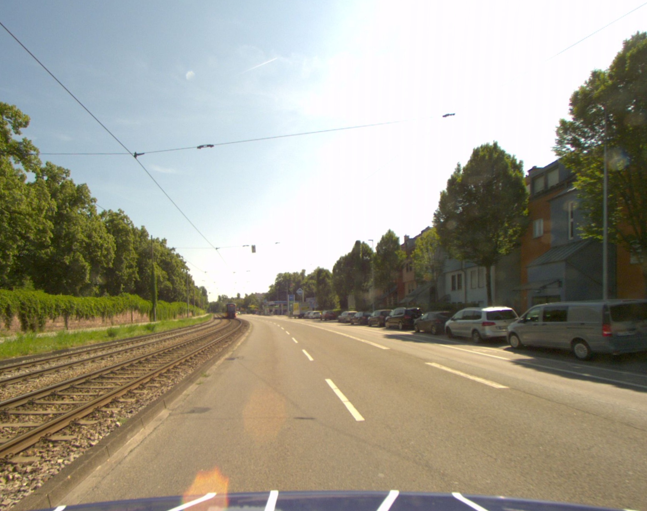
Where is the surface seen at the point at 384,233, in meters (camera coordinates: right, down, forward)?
(6.99, -2.30, 45.92)

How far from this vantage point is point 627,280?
2063 cm

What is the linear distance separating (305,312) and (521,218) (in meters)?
53.1

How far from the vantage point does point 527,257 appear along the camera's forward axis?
28.2m

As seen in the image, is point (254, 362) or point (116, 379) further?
point (254, 362)

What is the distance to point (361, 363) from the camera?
1052 centimetres

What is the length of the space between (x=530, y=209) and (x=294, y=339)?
17057mm

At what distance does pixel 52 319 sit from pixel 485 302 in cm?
3403

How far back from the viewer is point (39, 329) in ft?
69.5

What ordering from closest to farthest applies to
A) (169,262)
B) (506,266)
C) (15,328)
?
(15,328)
(506,266)
(169,262)

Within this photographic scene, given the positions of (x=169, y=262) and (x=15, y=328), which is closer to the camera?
(x=15, y=328)

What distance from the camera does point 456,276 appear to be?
121 ft

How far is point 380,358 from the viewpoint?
11.5m

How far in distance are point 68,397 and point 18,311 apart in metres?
19.2

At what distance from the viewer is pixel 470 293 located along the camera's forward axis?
1329 inches

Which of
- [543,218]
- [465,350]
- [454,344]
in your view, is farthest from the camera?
[543,218]

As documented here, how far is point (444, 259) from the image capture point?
38.5m

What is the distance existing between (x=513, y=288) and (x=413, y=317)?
27.7 feet

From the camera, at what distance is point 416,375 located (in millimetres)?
8627

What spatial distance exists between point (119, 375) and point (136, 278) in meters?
41.9

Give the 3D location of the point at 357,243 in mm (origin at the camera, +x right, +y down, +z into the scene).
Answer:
(4427, -1457, 54265)

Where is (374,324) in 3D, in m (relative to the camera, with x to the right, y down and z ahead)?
(4.68, 6.80, 34.87)

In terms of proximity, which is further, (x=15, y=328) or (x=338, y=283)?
(x=338, y=283)
